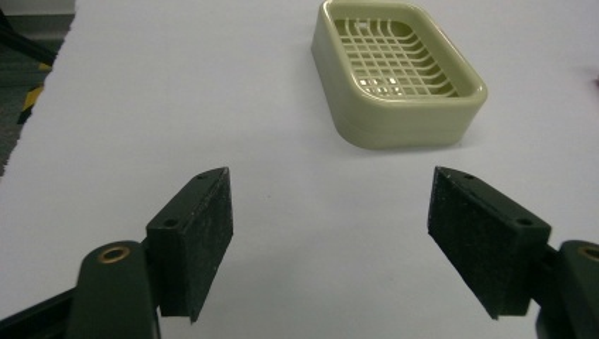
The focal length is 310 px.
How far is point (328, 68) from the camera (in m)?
0.20
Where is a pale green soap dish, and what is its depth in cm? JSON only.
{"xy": [404, 86], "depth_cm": 19.7}
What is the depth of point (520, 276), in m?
0.07
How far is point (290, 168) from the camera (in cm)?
17.0
